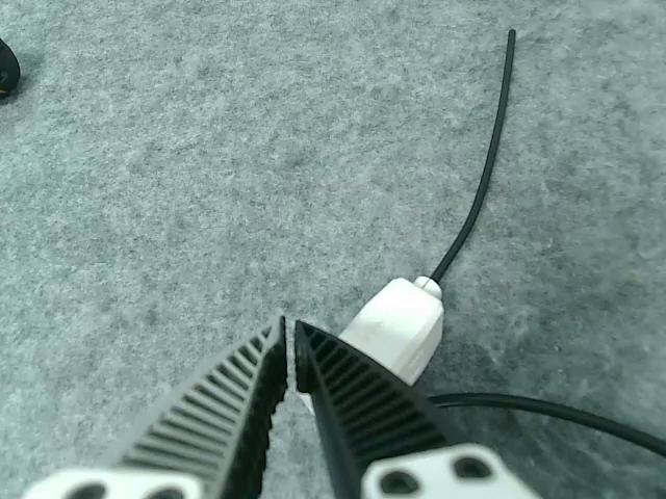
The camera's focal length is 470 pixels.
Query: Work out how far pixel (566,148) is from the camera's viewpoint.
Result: Around 22.6 centimeters.
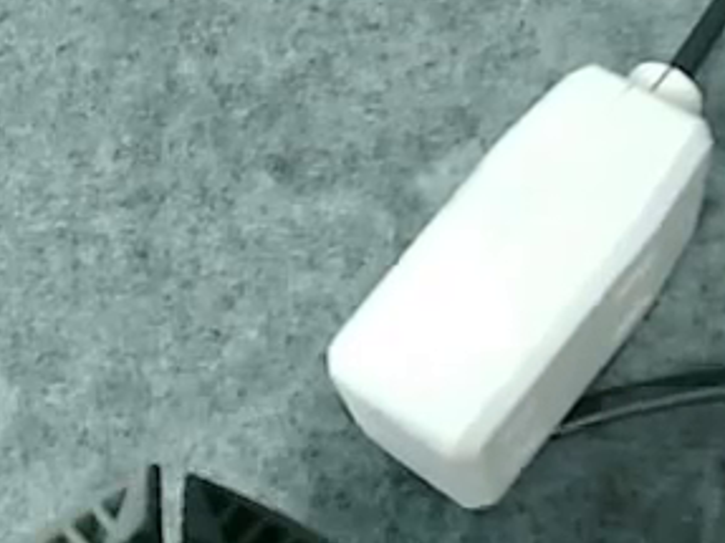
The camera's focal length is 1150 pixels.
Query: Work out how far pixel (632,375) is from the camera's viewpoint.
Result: Around 15.8 centimeters.
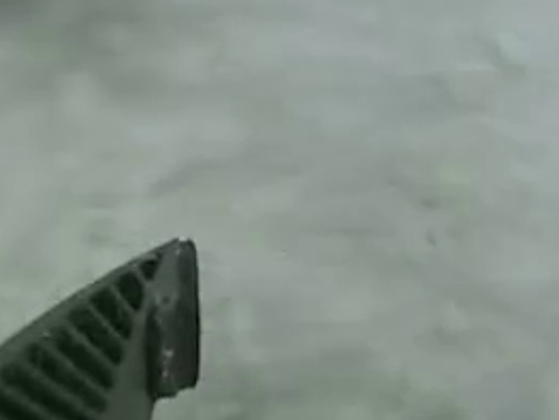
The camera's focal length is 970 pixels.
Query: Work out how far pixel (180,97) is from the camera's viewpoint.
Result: Around 23.3 centimeters.
